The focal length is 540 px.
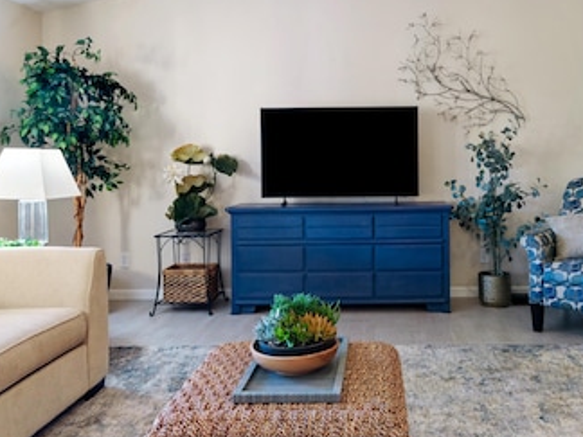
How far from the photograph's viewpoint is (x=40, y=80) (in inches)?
154

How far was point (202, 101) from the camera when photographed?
4.39 m

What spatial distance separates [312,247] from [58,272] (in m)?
1.76

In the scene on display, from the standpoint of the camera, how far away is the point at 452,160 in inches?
162

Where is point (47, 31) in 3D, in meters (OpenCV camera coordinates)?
(-1.96, -1.55, 4.58)

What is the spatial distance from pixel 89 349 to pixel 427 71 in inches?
117

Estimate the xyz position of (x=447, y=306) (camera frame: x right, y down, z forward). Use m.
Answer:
(1.13, 0.63, 3.84)

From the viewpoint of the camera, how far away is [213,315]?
4.10 m

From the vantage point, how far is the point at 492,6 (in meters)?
3.95

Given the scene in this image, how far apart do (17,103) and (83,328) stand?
257cm

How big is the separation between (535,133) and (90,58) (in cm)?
347

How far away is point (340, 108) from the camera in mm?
4022

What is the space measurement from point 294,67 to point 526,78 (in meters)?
1.85

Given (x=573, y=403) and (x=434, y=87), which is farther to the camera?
(x=434, y=87)

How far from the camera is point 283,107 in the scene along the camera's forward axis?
4.27 m

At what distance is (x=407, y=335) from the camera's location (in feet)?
11.2

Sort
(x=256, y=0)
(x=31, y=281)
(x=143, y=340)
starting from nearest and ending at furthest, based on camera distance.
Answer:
(x=31, y=281)
(x=143, y=340)
(x=256, y=0)

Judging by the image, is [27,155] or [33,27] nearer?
[27,155]

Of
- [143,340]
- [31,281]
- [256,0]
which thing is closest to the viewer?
[31,281]

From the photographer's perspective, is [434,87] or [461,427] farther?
[434,87]

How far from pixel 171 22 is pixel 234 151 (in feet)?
3.81

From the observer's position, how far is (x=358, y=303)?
3967mm

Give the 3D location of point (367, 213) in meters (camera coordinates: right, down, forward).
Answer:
(0.56, -0.04, 3.83)
